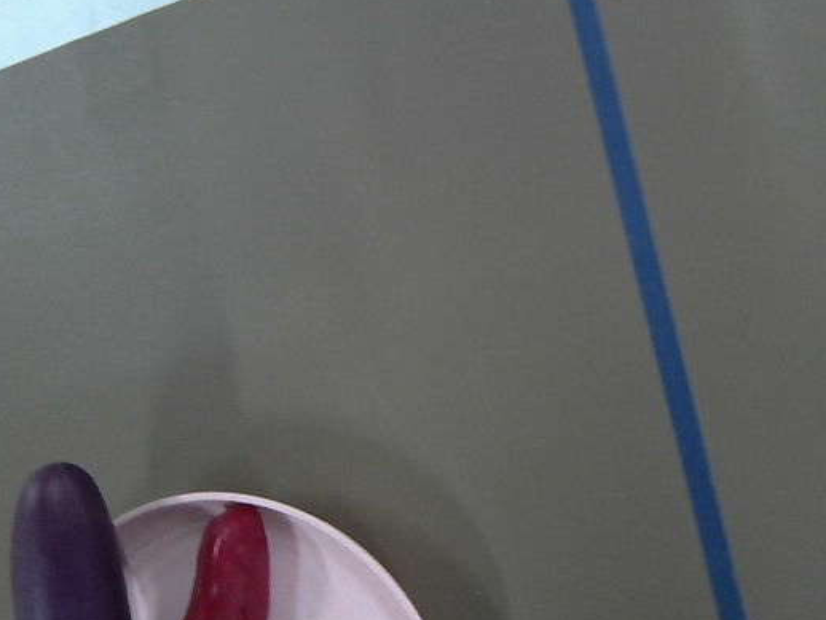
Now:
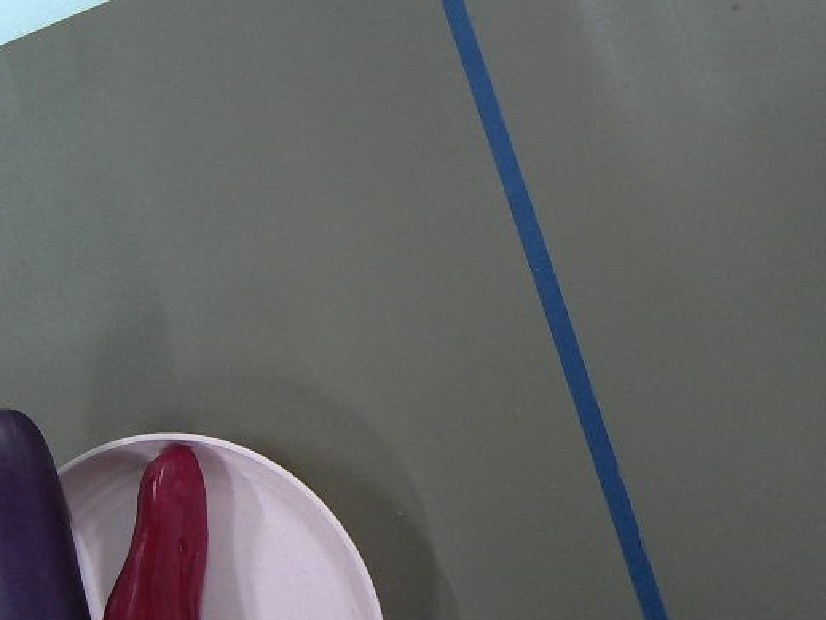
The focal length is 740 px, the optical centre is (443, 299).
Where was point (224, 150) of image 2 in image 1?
[304, 176]
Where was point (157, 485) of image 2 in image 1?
[218, 547]
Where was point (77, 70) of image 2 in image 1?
[148, 75]
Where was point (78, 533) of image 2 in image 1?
[134, 580]
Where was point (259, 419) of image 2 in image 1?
[329, 478]
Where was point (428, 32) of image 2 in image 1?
[544, 52]
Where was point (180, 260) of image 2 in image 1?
[252, 295]
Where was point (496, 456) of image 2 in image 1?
[593, 548]
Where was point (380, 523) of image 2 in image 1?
[456, 605]
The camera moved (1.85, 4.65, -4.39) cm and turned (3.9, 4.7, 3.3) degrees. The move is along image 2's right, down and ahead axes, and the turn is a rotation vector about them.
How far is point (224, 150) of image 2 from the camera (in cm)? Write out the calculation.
In image 1: (304, 176)
Lens distortion: small
Corrected for the turn = (304, 176) rotated by (-3.9, -4.7, -3.3) degrees = (236, 235)
Parallax in y = 235 − 150 = 85 px
Pixels from centre = 235 − 299 = -64 px
Depth = (focal length × move down − pixels from centre × move ahead) ÷ parallax = (740 × 4.65 − (-64) × (-4.39)) ÷ 85 = (3441 − 280.96) ÷ 85 = 3160.04 ÷ 85 = 37.2 cm
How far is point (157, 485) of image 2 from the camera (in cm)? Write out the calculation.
In image 1: (218, 547)
Lens distortion: small
Corrected for the turn = (218, 547) rotated by (-3.9, -4.7, -3.3) degrees = (160, 628)
Parallax in y = 628 − 485 = 143 px
Pixels from centre = 628 − 299 = 329 px
Depth = (focal length × move down − pixels from centre × move ahead) ÷ parallax = (740 × 4.65 − 329 × (-4.39)) ÷ 143 = (3441 − (-1444.31)) ÷ 143 = 4885.31 ÷ 143 = 34.2 cm
